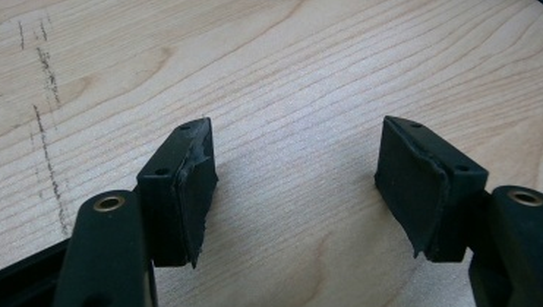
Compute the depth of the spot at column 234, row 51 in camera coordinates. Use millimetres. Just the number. 134
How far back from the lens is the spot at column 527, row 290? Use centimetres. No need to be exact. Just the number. 5
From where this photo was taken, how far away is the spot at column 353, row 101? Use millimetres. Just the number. 122
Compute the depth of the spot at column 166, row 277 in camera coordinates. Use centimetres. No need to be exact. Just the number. 10
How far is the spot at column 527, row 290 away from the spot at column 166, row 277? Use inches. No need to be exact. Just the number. 3
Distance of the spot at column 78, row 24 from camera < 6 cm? Nope.
